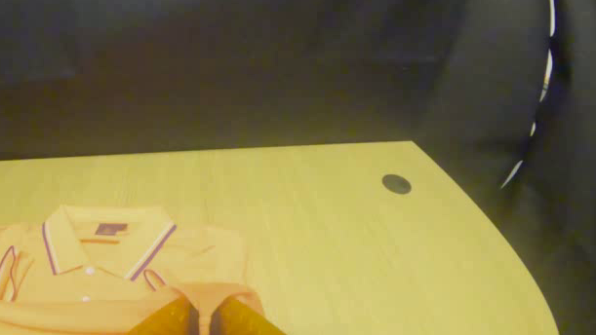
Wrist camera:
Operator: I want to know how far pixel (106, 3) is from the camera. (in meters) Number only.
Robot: 0.305
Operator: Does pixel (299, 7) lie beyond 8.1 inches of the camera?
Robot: Yes
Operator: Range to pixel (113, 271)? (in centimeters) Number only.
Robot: 27.9
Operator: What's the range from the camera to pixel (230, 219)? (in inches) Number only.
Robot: 15.7
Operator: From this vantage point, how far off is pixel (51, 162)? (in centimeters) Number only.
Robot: 41.8
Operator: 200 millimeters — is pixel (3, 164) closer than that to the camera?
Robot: No
